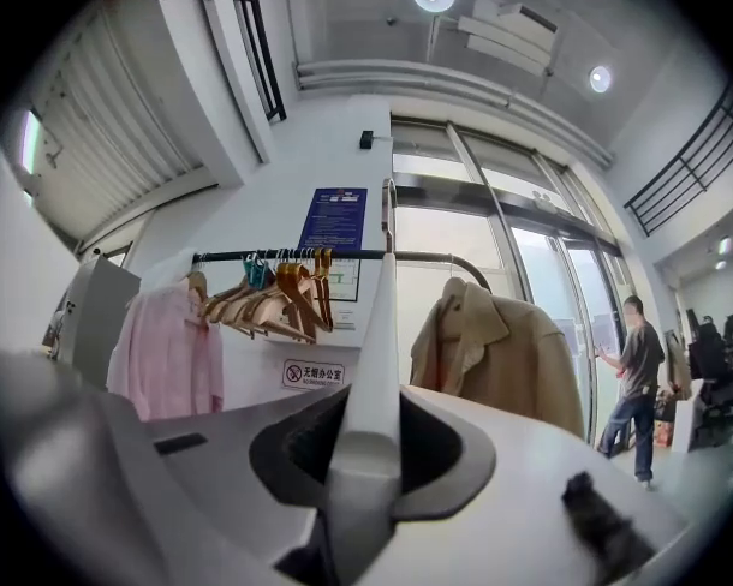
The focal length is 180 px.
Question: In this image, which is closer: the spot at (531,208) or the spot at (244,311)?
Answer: That would be the spot at (244,311).

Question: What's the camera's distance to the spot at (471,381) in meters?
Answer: 0.258 metres, roughly.

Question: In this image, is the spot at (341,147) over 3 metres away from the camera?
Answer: no

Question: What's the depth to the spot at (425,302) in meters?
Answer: The camera is 1.022 metres from the spot at (425,302).

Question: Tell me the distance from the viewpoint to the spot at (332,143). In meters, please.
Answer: About 1.210 metres from the camera.

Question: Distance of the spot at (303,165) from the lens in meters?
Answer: 1.112 metres, roughly.

